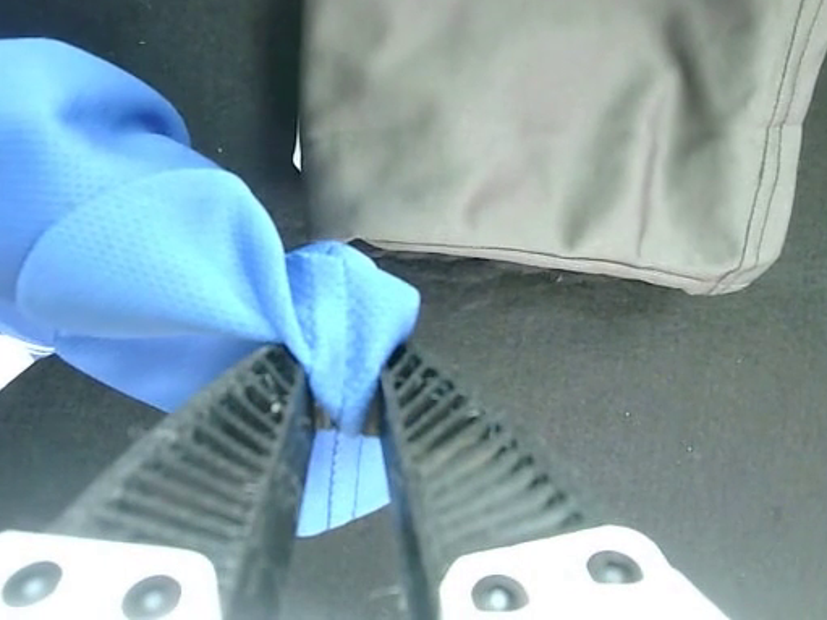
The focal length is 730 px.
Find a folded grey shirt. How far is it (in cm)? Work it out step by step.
Location: (560, 54)
Endpoints: (304, 45), (818, 71)
Apparent size = sqrt((818 - 304)^2 + (71 - 45)^2) = 515 px
Actual size: about 18.8 cm
Depth = focal length * actual size / apparent size = 730 * 18.8 / 515 = 26.6 cm
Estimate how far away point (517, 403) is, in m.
0.290
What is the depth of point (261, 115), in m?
0.271
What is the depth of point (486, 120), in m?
0.259
